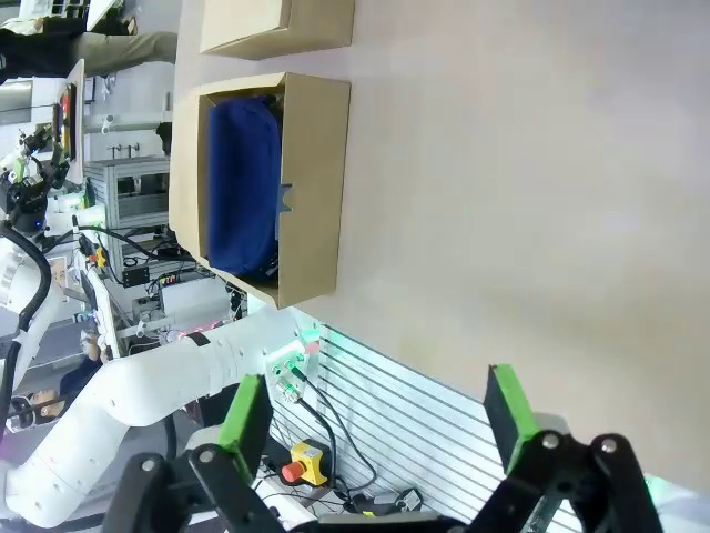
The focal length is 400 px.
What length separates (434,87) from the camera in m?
0.34

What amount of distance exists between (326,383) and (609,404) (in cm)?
46.3

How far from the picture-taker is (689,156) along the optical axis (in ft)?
0.76

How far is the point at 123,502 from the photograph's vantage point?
74mm

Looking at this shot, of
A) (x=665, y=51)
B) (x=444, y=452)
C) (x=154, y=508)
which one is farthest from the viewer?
(x=444, y=452)

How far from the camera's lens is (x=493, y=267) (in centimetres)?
34.1

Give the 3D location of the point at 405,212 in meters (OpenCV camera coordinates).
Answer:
(0.048, -0.059, 0.378)

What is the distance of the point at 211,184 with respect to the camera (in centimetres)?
41.9

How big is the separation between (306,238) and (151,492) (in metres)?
0.33

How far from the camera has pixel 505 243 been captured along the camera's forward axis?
33.2cm

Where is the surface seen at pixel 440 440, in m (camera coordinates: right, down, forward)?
(0.130, 0.252, 0.566)

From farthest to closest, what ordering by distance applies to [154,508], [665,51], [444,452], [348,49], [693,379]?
[444,452] > [348,49] > [693,379] > [665,51] > [154,508]

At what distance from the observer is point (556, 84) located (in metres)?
0.28

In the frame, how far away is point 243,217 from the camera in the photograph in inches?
16.82

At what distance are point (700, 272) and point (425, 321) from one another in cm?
26.4

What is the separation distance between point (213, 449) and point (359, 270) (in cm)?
32.8

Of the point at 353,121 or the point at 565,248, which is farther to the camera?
the point at 353,121

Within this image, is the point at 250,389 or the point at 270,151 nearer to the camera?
the point at 250,389

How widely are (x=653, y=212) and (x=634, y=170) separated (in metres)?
0.04

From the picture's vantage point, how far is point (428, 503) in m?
0.59

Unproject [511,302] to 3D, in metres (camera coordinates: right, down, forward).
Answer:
(0.140, 0.025, 0.338)

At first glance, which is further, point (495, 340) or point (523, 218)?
point (495, 340)

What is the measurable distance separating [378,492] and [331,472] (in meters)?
0.10
